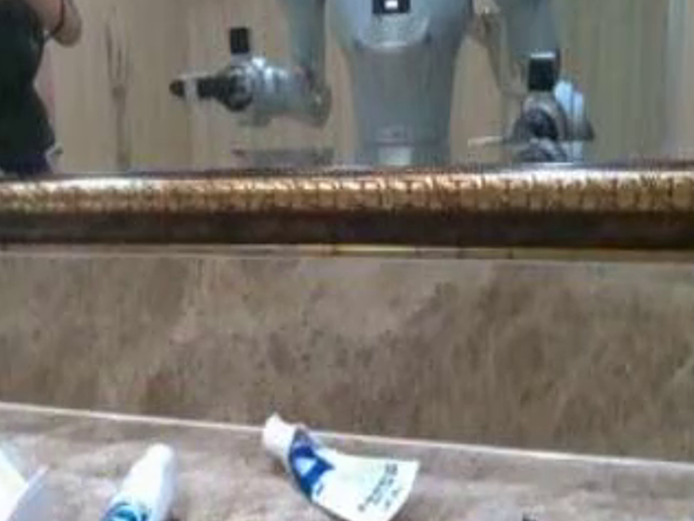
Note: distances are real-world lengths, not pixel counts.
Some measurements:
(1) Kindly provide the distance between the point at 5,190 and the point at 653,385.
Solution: 59.5cm
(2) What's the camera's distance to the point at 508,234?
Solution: 58.0cm
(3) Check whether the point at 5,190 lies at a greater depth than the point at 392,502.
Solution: yes
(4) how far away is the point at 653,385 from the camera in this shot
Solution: 56.9cm
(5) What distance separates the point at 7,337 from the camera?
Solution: 72.1cm
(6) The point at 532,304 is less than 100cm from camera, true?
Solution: yes
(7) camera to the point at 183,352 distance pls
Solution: 67.2cm
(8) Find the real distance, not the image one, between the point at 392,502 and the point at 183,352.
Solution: 25.9cm
